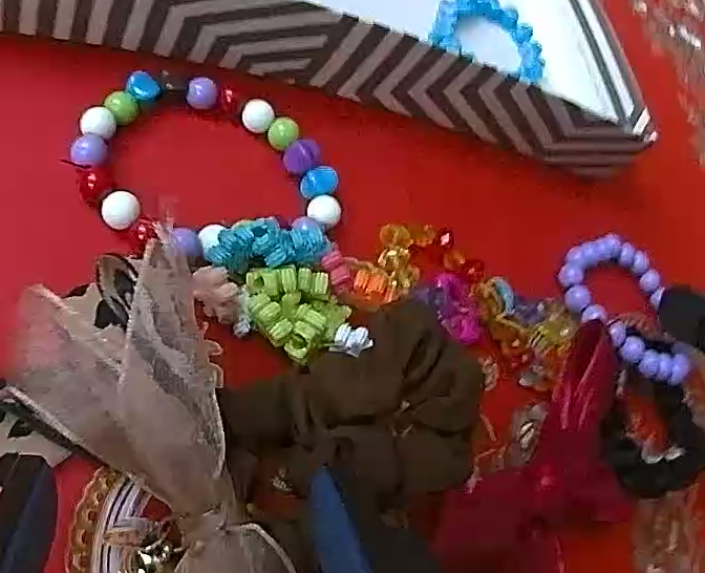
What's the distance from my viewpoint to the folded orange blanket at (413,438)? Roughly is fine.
I'd need a view that shows the folded orange blanket, and this one doesn't.
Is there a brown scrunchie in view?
yep
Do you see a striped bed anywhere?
nope
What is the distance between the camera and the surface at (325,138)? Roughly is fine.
201 mm or so.
